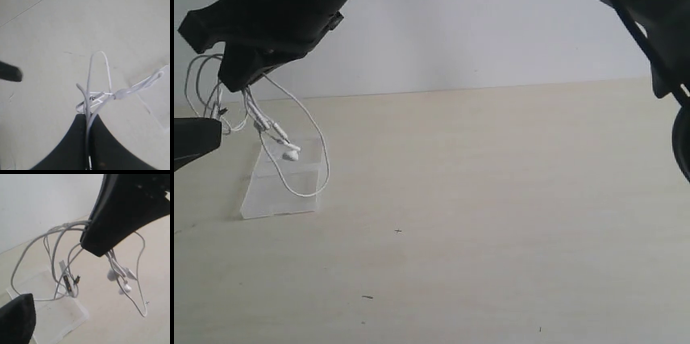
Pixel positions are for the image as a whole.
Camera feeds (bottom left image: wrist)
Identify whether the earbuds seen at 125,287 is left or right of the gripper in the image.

right

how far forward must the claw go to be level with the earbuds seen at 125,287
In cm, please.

31.0

